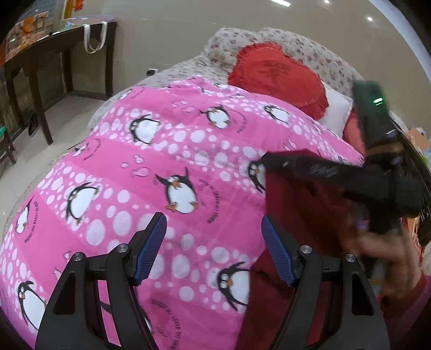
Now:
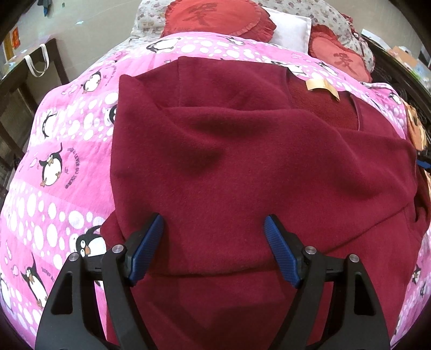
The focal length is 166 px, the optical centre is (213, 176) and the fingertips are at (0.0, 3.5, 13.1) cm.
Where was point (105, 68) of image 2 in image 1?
[230, 110]
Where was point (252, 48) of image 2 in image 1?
[326, 140]
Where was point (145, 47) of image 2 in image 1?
[263, 107]
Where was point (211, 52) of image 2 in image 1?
[311, 140]
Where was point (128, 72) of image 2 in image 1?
[261, 133]
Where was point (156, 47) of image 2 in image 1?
[273, 114]
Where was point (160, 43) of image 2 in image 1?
[275, 110]
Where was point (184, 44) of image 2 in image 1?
[294, 123]
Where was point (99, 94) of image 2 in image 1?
[230, 137]
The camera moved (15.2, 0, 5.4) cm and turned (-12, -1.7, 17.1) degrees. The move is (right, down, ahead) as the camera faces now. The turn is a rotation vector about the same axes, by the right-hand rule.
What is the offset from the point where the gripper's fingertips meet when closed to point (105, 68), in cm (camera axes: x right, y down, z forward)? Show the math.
Match in image 1: (230, 110)
Lens distortion: too large to triangulate
Depth by eye ≈ 16.7 cm
Right of the camera ≈ -15.8 cm
Down from the camera ≈ -15.8 cm
Offset = (right, down, depth) − fingertips = (-15.8, -15.8, 16.7) − (0.0, 3.5, 13.1) = (-15.8, -19.3, 3.6) cm
Would the fingertips close on that exact spot? no
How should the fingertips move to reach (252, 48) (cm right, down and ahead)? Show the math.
Match in image 1: (326, 140)
Lens distortion: too large to triangulate
Depth by eye ≈ 20.8 cm
Right of the camera ≈ 6.3 cm
Down from the camera ≈ -20.9 cm
Offset = (right, down, depth) − fingertips = (6.3, -20.9, 20.8) − (0.0, 3.5, 13.1) = (6.3, -24.4, 7.7) cm
Would the fingertips close on that exact spot? no
